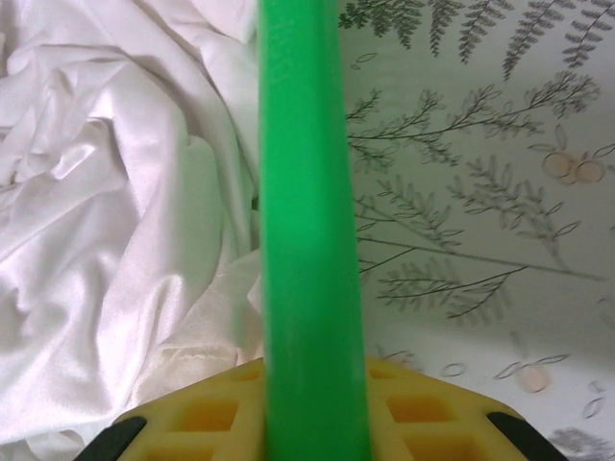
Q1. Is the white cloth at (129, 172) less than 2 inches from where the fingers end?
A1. nope

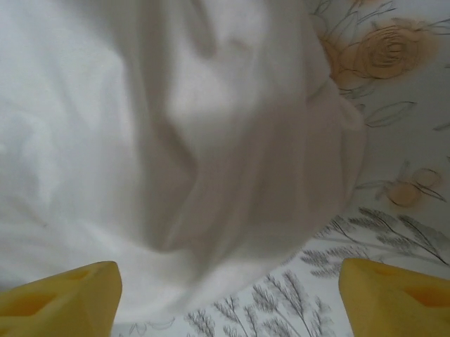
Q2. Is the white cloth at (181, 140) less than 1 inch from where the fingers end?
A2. nope

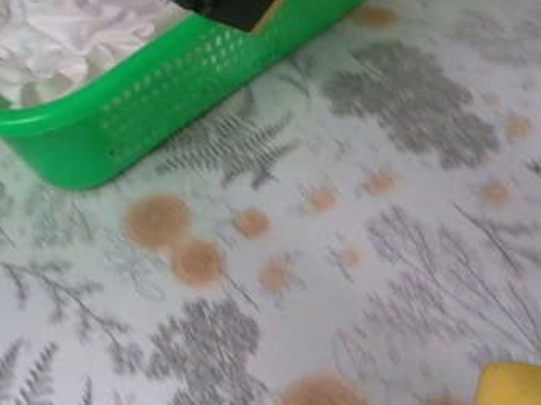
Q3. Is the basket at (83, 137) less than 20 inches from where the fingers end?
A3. yep

